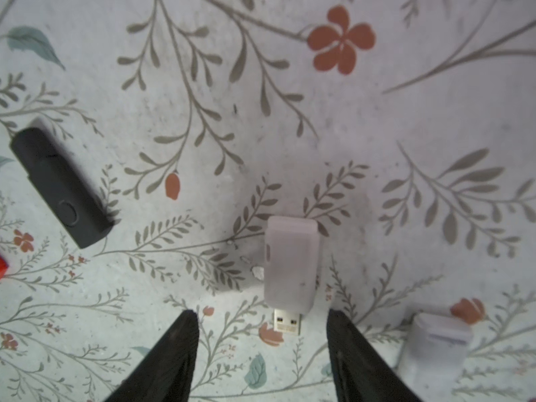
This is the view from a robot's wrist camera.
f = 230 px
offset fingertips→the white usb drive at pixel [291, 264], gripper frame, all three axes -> Right 11 millimetres, up 26 millimetres and forward 5 millimetres.
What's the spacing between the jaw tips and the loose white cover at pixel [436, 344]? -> 66 millimetres.
